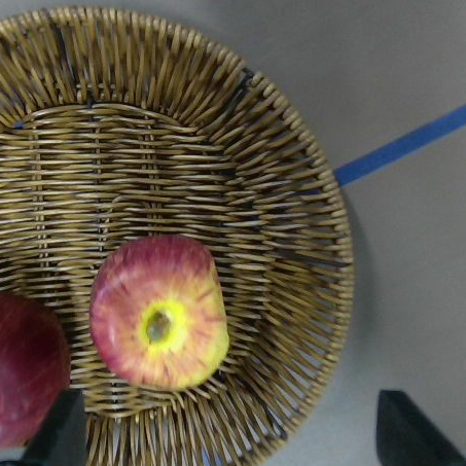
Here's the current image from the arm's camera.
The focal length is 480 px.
Before I do anything, I need to know how wide the apple at (x=155, y=311) is.
a: 29.5 centimeters
b: 13.7 centimeters
c: 6.4 centimeters
d: 2.9 centimeters

c

Estimate how far from the lens the apple at (x=155, y=311) is.
a: 21.8 centimeters
b: 12.9 centimeters

a

